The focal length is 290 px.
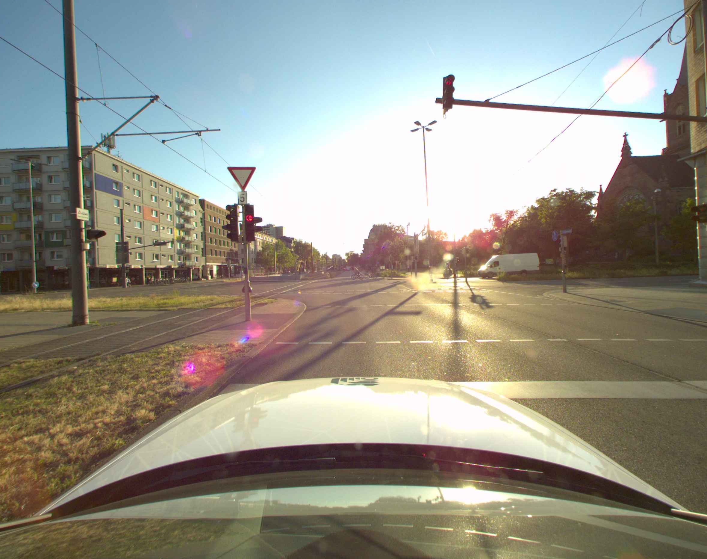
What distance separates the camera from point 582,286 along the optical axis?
19.9 meters

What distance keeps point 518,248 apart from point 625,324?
71.3 meters

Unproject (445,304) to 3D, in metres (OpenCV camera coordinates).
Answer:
(3.68, 0.99, 11.80)

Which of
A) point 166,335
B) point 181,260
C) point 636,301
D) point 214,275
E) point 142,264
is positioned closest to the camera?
point 166,335

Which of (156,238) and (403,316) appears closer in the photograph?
(403,316)

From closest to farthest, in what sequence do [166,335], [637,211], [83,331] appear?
[166,335] < [83,331] < [637,211]

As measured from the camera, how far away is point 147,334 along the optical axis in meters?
7.49

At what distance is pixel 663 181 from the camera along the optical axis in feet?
197

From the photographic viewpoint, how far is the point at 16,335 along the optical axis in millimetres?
7567

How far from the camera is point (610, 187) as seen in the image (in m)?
72.9

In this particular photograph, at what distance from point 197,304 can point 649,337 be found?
15465 mm

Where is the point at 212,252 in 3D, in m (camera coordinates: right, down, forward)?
(-38.20, -7.16, 77.69)

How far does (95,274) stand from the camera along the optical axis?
141 ft

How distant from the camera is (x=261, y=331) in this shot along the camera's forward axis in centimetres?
725

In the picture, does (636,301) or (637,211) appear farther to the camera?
(637,211)

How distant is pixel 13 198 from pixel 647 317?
2723 inches

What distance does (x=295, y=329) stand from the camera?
7.44 metres

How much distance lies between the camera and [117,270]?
47.5 metres

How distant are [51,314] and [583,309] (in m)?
19.6

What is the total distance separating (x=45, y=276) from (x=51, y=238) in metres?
11.7

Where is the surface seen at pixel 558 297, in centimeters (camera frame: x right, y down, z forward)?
(992, 86, 1427)

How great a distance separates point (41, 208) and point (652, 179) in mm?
113251

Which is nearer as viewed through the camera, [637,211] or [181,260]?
[637,211]
